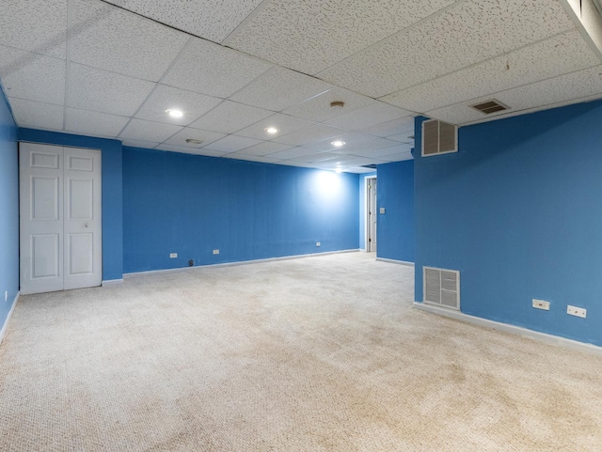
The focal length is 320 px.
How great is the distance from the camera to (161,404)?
2.08m

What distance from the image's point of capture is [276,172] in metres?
7.99

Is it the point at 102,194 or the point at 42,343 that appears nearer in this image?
the point at 42,343

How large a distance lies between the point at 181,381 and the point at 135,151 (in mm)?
5035

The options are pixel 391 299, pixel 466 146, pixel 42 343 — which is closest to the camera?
pixel 42 343

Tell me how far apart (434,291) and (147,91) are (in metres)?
3.92

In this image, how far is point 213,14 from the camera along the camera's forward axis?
1.85 m

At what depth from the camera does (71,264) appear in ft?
16.7

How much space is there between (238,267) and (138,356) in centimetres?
437

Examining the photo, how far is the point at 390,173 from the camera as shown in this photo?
26.0 feet

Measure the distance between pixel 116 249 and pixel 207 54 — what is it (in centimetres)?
431

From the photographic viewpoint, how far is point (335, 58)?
7.61 feet

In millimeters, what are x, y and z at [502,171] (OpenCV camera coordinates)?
(2158, -583, 3436)

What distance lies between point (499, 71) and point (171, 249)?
19.9 feet

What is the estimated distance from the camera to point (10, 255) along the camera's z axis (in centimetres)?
382

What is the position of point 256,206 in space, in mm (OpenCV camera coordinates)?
(-1070, -473, 7691)

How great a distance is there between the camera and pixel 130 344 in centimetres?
302

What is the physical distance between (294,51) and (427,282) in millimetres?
3150

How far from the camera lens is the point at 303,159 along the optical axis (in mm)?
7180

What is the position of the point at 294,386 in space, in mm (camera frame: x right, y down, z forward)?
(-44, 1147, 2291)

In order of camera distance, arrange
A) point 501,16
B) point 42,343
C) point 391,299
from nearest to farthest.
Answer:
point 501,16, point 42,343, point 391,299

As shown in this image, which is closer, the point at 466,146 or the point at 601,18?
the point at 601,18

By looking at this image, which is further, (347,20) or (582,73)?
(582,73)
